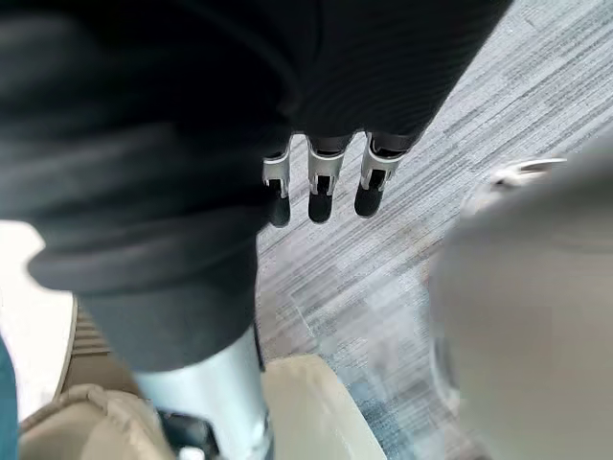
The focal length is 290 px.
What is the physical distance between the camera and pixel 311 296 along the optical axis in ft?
2.045

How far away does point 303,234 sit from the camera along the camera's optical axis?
66.0cm

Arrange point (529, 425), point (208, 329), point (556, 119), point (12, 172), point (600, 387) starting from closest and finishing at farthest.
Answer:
point (12, 172) → point (208, 329) → point (600, 387) → point (529, 425) → point (556, 119)

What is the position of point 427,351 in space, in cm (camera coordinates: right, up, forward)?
(23.9, -20.1, 53.7)

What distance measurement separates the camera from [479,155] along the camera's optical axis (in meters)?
0.573

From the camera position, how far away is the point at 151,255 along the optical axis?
51 millimetres

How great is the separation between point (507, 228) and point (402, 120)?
9.9 centimetres

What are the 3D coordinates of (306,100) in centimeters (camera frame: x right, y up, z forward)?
(0.2, 3.1, 6.2)

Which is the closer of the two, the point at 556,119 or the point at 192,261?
the point at 192,261

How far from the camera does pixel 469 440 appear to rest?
0.497 meters

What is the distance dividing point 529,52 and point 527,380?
28.78 inches

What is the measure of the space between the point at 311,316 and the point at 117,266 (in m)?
0.587

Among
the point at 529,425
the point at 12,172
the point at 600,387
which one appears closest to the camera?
the point at 12,172

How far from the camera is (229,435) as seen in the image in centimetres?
7.2

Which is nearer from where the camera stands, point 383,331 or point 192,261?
point 192,261

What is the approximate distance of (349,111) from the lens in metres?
0.069

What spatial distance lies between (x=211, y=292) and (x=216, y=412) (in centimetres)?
3.2

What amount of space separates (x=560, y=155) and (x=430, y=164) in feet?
0.731

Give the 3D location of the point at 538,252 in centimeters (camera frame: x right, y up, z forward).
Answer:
(10.4, -0.4, 12.5)

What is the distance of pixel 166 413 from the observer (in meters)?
0.068

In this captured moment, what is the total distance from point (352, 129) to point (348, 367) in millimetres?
572

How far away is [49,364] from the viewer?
44.0 cm
